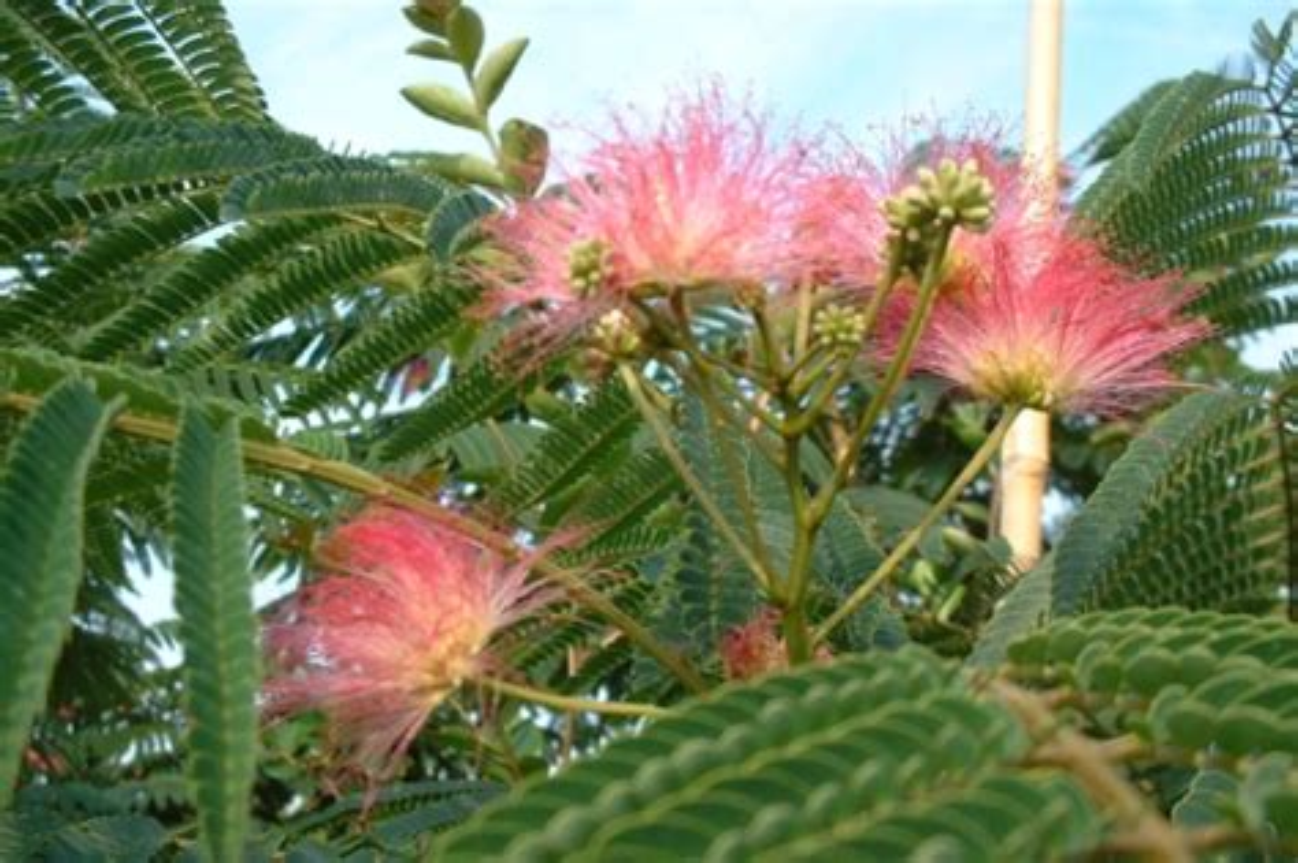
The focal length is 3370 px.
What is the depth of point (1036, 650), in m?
0.508
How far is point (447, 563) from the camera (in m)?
0.580
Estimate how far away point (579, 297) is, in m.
0.585
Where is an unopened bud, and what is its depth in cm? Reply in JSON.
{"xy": [943, 198], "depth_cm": 58.4}
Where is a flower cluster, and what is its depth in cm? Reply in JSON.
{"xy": [842, 242], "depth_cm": 60.5}
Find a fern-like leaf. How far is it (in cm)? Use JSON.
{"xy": [1187, 513], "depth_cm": 67.2}
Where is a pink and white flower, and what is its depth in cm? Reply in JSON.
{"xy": [658, 215], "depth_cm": 58.1}
